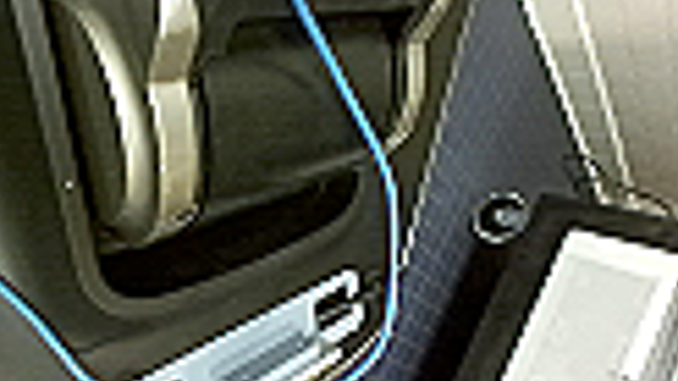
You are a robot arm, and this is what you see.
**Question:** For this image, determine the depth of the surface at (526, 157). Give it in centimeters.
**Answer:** 149.3 centimetres.

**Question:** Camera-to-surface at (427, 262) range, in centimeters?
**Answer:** 121.2 centimetres.

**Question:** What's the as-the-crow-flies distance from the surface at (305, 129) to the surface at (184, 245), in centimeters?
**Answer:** 13.3 centimetres.

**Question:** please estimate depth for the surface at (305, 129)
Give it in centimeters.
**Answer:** 23.1 centimetres.

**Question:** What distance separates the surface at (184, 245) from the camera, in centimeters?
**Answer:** 31.2 centimetres.

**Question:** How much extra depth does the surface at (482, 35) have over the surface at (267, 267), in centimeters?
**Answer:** 87.9 centimetres.

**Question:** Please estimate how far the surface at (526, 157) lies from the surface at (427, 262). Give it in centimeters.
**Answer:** 50.4 centimetres.

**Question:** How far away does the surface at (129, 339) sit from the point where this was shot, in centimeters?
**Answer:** 26.6 centimetres.

